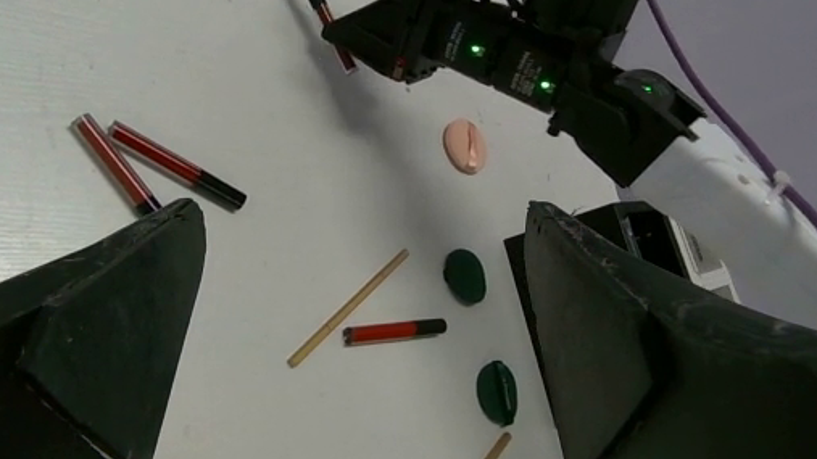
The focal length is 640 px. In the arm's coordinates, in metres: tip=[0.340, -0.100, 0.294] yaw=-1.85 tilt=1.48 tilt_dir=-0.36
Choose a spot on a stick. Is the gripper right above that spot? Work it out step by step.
Stick: at (376, 281)
Where the gripper would land: (13, 387)
Error right in the image ≈ 0.241 m
Error up in the image ≈ 0.117 m
Image right, in the arm's axes = (cos(yaw), sin(yaw)) = (cos(-1.85), sin(-1.85)) = (-0.276, -0.961)
Image up, in the arm's axes = (-sin(yaw), cos(yaw)) = (0.961, -0.276)
Move = error right · image right + error up · image up = 0.241 · (-0.276, -0.961) + 0.117 · (0.961, -0.276) = (0.046, -0.264) m
New position = tip + move = (0.340, -0.100) + (0.046, -0.264) = (0.386, -0.364) m
Length of the move = √(0.046² + (-0.264)²) = 0.268 m
Lined up (within 0.02 m)? 0.268 ≥ 0.02, so no
